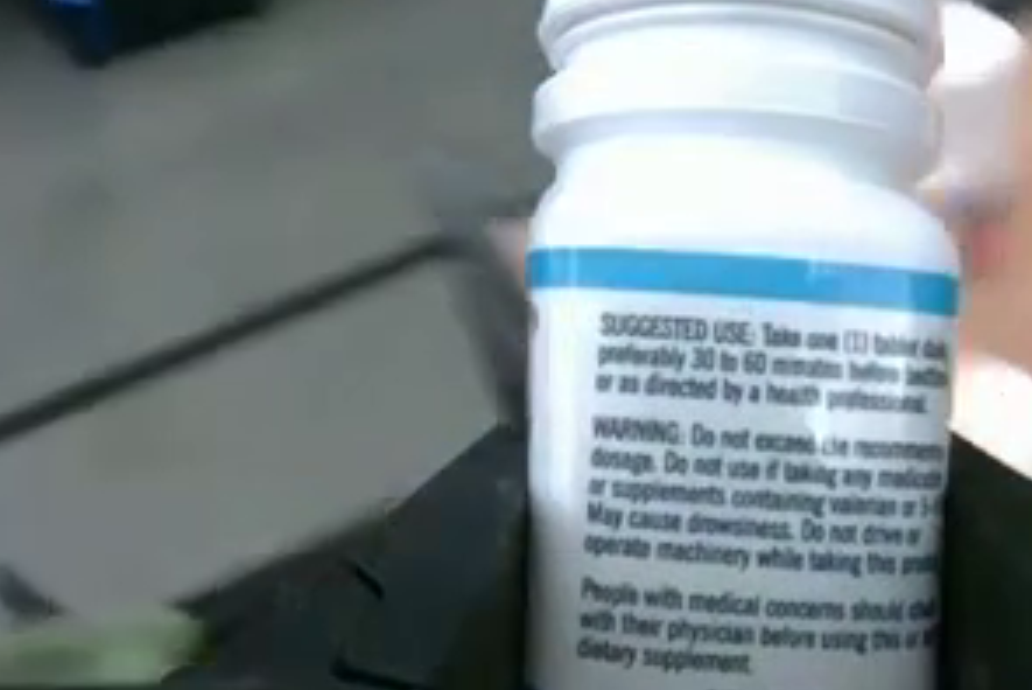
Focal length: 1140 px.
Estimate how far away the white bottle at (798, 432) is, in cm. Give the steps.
Real size ≈ 3.3 cm
Opposite edges: (533, 426), (945, 436)
Size in the image = √((945 - 533)² + (436 - 426)²) = 412 px
Distance = focal length · real size / size in the image = 1140 · 3.3 / 412 = 9.1 cm
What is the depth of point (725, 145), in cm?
9.2
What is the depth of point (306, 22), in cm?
248.7
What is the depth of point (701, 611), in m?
0.09
